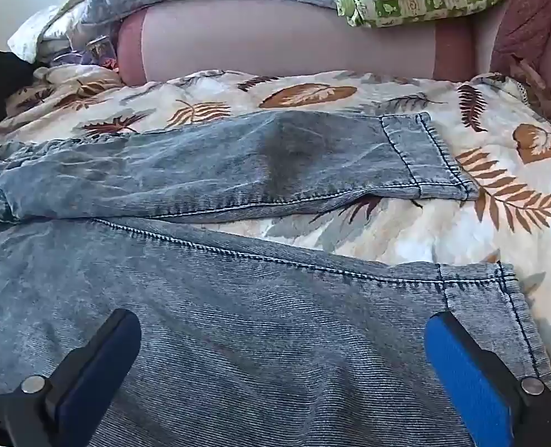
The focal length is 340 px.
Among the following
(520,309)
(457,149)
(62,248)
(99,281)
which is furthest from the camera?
(457,149)

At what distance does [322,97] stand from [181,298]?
1.307ft

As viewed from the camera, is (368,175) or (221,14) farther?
(221,14)

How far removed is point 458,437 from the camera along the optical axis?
0.423 ft

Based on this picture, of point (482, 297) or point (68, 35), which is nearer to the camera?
point (482, 297)

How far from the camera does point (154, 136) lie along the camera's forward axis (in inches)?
16.33

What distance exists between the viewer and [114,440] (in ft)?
0.453

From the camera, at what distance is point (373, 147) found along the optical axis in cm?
35.5

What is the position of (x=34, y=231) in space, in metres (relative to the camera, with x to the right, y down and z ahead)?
(-0.238, 0.010, 0.278)

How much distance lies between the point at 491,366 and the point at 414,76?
66.5cm

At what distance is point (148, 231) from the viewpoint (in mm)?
270

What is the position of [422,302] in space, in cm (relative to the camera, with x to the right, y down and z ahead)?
(9.4, 5.1, 20.2)

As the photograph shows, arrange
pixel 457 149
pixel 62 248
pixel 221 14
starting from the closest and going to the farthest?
pixel 62 248, pixel 457 149, pixel 221 14

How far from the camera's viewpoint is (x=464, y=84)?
56.7cm

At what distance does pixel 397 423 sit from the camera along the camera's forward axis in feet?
0.463

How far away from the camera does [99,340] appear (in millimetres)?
81

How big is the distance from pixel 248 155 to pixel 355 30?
1.430 feet

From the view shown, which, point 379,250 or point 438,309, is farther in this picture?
point 379,250

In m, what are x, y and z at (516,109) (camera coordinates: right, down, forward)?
(0.420, -0.195, 0.464)

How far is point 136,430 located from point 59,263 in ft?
0.540

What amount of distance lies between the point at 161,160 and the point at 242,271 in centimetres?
17.0

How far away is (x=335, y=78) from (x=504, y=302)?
0.514 m

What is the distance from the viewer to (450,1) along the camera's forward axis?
0.469 m
